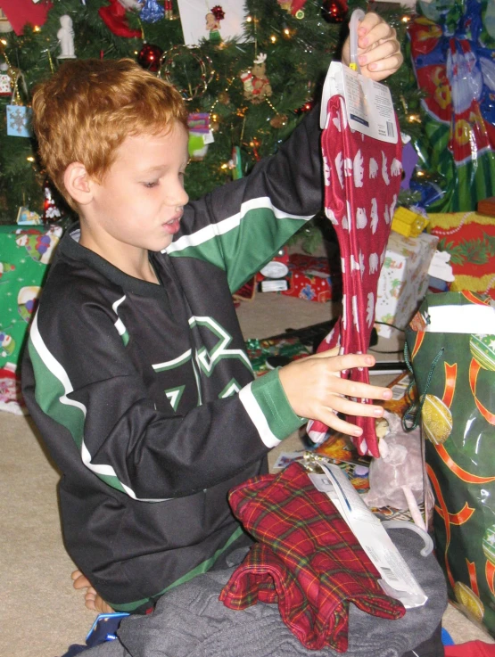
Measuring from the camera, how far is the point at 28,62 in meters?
1.86

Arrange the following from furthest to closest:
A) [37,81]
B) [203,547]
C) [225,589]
[37,81]
[203,547]
[225,589]

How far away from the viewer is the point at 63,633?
45.1 inches

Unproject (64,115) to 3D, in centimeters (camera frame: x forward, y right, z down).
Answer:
(100, -26, -30)

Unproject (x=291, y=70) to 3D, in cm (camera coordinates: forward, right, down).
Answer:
(202, 13, -74)

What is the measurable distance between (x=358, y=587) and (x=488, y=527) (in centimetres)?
24

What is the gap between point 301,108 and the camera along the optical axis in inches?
77.2

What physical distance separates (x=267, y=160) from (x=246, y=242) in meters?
0.14

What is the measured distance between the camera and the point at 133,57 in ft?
6.07

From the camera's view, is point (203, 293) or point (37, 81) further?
point (37, 81)

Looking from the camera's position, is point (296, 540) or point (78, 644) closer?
point (296, 540)

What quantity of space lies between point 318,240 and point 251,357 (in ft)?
1.53

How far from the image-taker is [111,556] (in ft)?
3.46

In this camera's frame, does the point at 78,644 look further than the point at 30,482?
No

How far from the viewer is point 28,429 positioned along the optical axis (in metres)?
1.70

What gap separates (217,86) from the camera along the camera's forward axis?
1957mm

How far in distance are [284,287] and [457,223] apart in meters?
0.59

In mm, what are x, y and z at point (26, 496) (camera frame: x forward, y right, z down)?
(1478, -463, 351)

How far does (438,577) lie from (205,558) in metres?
0.34

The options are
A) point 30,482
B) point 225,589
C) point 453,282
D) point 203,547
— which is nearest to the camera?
point 225,589

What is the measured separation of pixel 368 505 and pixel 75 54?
1.41 meters

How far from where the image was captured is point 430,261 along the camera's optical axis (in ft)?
7.29

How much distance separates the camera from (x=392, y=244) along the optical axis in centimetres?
210
